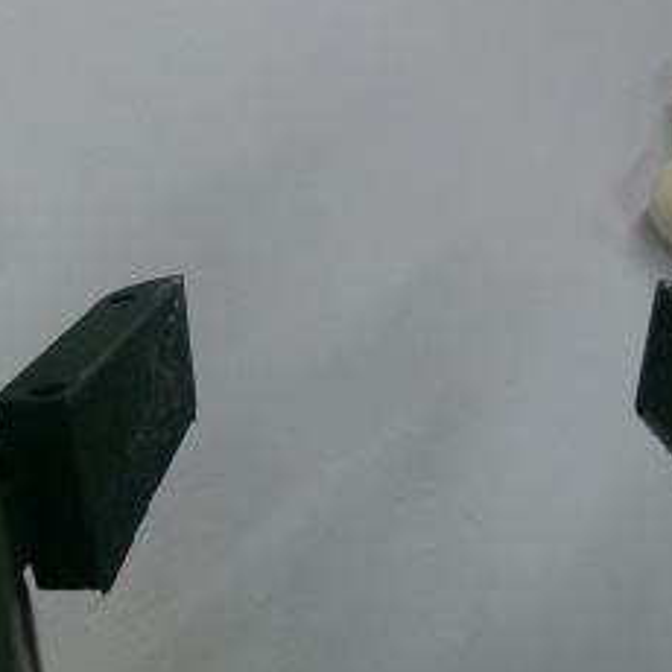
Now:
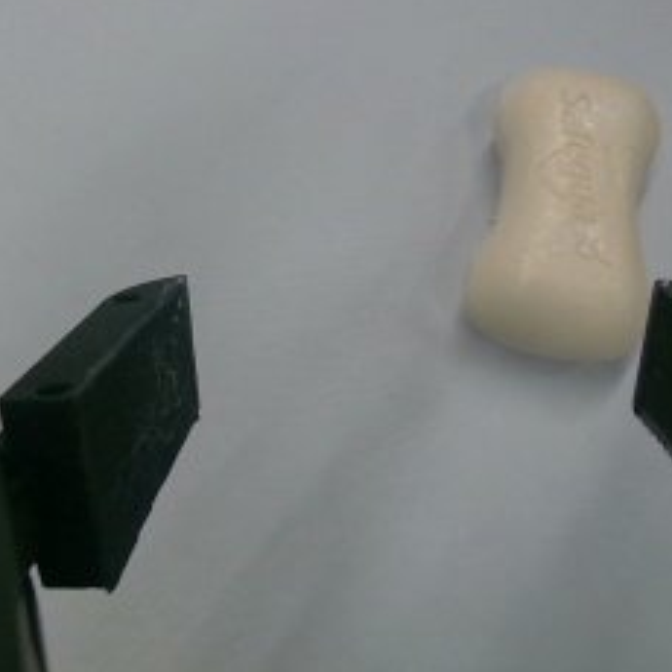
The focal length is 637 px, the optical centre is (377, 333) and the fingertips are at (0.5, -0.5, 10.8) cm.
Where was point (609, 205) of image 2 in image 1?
out of view
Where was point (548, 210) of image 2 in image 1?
out of view
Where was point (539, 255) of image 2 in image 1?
out of view
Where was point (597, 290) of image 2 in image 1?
out of view
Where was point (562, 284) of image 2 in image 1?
out of view
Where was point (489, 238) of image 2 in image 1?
out of view
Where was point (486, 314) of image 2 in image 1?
[669, 215]
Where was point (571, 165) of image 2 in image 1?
out of view
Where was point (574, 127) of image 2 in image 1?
out of view
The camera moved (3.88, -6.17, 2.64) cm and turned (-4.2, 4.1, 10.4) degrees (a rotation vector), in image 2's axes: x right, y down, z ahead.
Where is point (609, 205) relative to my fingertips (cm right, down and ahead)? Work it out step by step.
In image 1: out of view, so can't triangulate
Depth ≈ 17.4 cm
Right of the camera = (x - centre x) × depth / focal length = (609 - 377) × 17.4 / 637 = 6.3 cm
Down from the camera = (y - centre y) × depth / focal length = (205 - 333) × 17.4 / 637 = -3.5 cm
From the fingertips = (right, down, depth) - fingertips = (6.3, -3.5, 17.4) - (0.5, -0.5, 10.8) = (5.8, -3.0, 6.6) cm
Between the fingers? no
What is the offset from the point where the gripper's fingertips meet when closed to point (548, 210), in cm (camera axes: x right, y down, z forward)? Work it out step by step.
In image 1: out of view, so can't triangulate
Depth ≈ 17.4 cm
Right of the camera = (x - centre x) × depth / focal length = (548 - 377) × 17.4 / 637 = 4.7 cm
Down from the camera = (y - centre y) × depth / focal length = (210 - 333) × 17.4 / 637 = -3.4 cm
From the fingertips = (right, down, depth) - fingertips = (4.7, -3.4, 17.4) - (0.5, -0.5, 10.8) = (4.2, -2.9, 6.6) cm
Between the fingers? no
